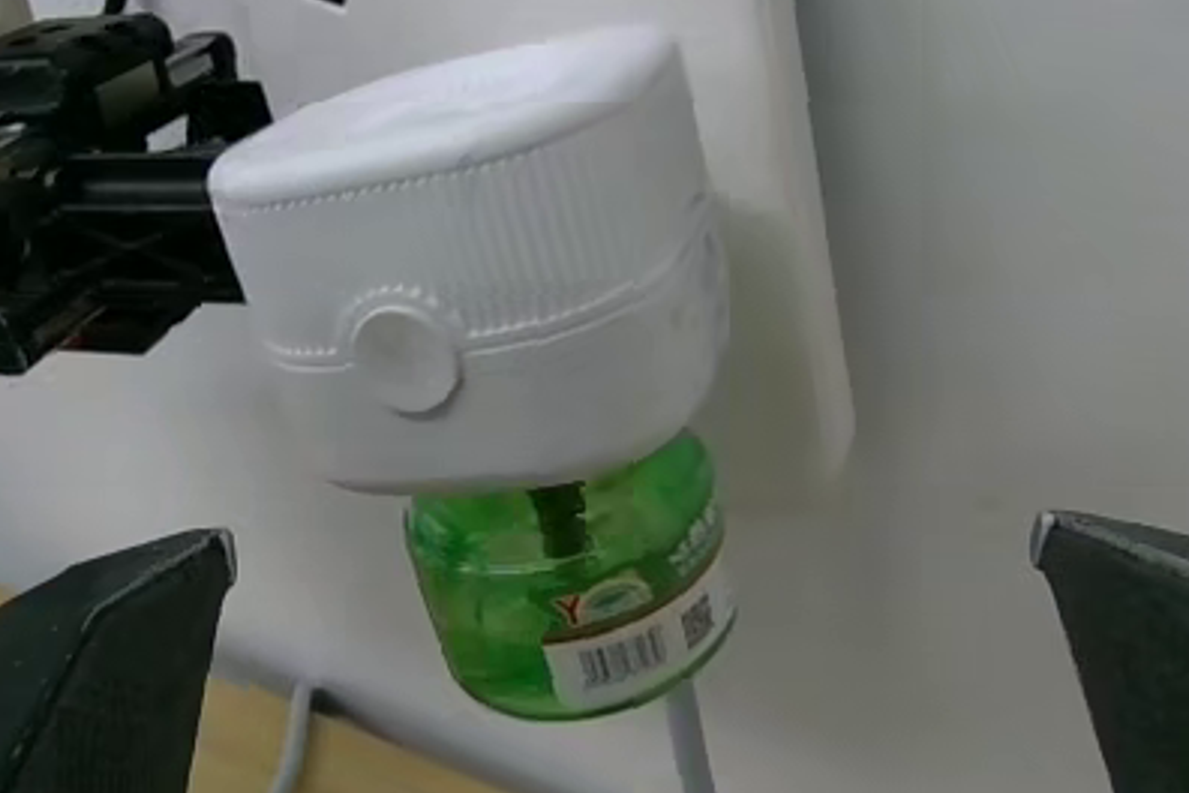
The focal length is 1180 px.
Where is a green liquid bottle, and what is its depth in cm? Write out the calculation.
Location: (568, 593)
Opposite edges: (433, 624), (720, 557)
Span in the image = sqrt((720 - 433)**2 + (624 - 557)**2) = 295 px
Real span ~ 4.3 cm
Depth = focal length * real span / span in the image = 1180 * 4.3 / 295 = 17.2 cm
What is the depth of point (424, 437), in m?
0.144
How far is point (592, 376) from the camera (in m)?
0.139
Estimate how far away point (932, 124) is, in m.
0.207
